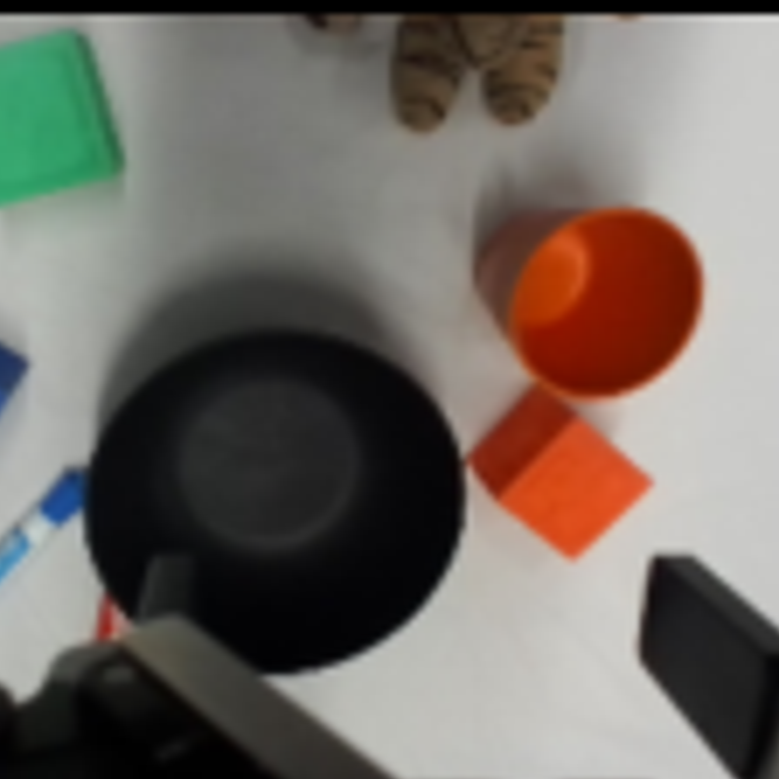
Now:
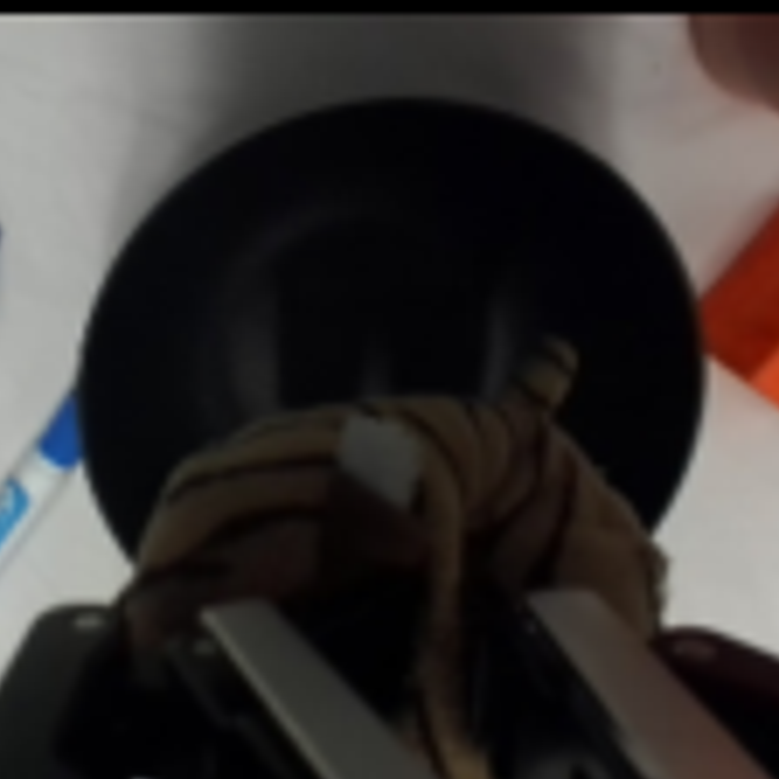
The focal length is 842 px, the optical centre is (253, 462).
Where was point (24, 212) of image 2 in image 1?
[47, 352]
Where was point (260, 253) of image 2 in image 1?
[203, 394]
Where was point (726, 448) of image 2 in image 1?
[497, 536]
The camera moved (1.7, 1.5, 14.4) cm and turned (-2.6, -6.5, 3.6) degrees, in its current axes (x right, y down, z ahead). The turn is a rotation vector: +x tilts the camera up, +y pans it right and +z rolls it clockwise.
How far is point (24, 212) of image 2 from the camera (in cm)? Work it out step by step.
Match in image 1: (47, 352)
Lens distortion: small
Corrected for the turn = (47, 352) rotated by (2.6, 6.5, -3.6) degrees = (137, 326)
Shift in y = 326 - 212 = 114 px
Pixels from centre = 326 - 462 = -136 px
Depth = (focal length * move down - pixels from centre * move ahead) / shift = (842 * 1.5 - (-136) * 14.4) / 114 = (1263 - (-1958.4)) / 114 = 3221.4 / 114 = 28.3 cm
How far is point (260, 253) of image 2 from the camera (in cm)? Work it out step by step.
Match in image 1: (203, 394)
Lens distortion: small
Corrected for the turn = (203, 394) rotated by (2.6, 6.5, -3.6) degrees = (293, 356)
Shift in y = 356 - 253 = 103 px
Pixels from centre = 356 - 462 = -106 px
Depth = (focal length * move down - pixels from centre * move ahead) / shift = (842 * 1.5 - (-106) * 14.4) / 103 = (1263 - (-1526.4)) / 103 = 2789.4 / 103 = 27.1 cm
